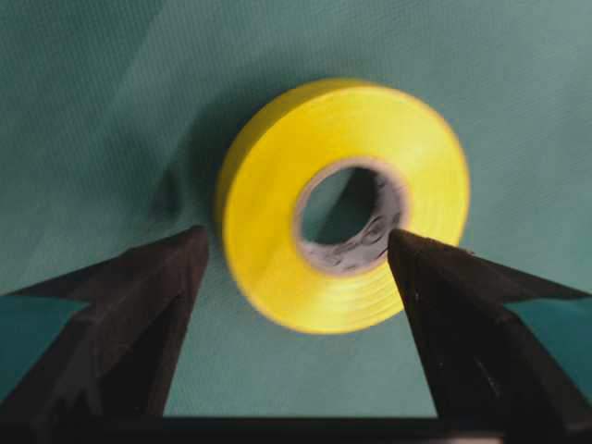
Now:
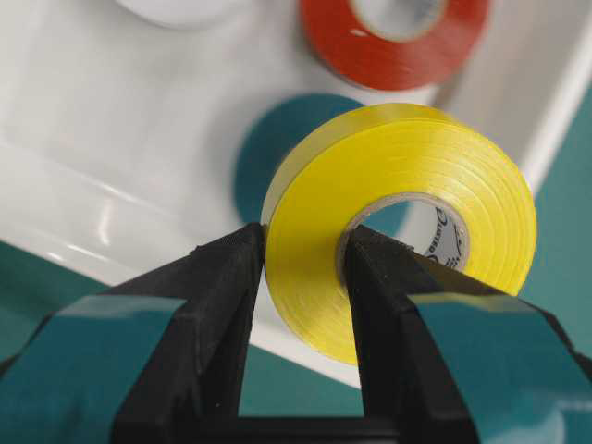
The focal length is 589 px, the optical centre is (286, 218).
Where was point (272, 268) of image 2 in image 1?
moved
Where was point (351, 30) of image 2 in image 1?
out of view
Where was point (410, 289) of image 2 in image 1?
on the gripper
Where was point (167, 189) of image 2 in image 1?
out of view
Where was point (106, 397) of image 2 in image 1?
on the gripper
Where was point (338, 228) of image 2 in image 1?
moved
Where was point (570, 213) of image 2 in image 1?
out of view
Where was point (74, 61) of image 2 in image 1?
out of view
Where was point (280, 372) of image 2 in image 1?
out of view
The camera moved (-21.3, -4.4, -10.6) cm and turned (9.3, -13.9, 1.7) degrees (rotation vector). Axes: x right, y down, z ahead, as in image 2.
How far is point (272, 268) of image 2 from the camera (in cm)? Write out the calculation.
Same point in image 1: it moved, so can't triangulate
Estimated depth ≈ 14.2 cm
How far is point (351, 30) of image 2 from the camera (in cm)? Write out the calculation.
Same point in image 1: out of view, so can't triangulate
Estimated depth ≈ 22.1 cm
